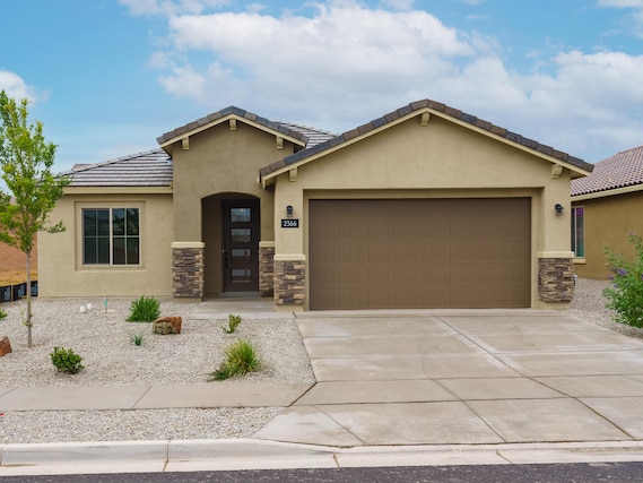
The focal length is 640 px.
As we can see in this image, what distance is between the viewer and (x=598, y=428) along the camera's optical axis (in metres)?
6.50

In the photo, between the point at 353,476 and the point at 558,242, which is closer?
the point at 353,476

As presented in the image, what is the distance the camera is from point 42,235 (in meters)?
16.9

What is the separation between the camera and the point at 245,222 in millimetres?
17721

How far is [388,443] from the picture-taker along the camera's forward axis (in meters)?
6.04

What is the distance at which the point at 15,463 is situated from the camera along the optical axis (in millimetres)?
5760

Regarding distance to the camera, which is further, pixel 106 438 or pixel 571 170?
pixel 571 170

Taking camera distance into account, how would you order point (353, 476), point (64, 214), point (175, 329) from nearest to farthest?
point (353, 476) → point (175, 329) → point (64, 214)

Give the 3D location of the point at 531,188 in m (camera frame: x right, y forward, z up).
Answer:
(4.63, 14.26, 1.17)

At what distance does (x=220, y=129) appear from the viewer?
52.9 feet

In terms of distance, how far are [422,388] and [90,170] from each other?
1266cm

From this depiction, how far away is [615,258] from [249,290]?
31.5 feet

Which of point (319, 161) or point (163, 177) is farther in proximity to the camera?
point (163, 177)

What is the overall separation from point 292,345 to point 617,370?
15.9ft

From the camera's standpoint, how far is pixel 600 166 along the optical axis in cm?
2689

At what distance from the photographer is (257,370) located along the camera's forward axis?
8778mm

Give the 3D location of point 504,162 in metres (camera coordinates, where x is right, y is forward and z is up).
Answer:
(3.99, 14.09, 1.72)

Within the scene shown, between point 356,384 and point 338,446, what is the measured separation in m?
2.24

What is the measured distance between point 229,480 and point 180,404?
83.2 inches

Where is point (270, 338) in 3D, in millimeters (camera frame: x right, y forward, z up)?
(-882, 11123, -1685)

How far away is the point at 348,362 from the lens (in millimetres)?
9403

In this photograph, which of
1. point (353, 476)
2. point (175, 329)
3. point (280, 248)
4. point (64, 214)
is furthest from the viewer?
point (64, 214)

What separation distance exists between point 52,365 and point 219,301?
7284mm
